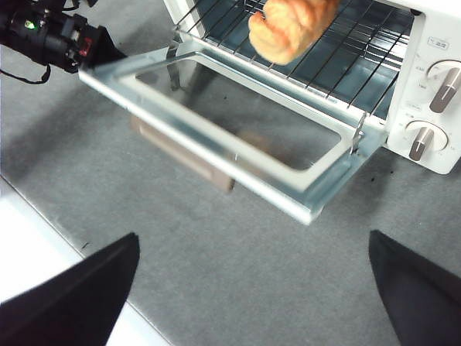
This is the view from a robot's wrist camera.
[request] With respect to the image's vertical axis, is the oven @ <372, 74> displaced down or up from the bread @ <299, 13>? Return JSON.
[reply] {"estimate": "down"}
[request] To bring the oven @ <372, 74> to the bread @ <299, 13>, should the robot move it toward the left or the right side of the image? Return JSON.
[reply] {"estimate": "left"}
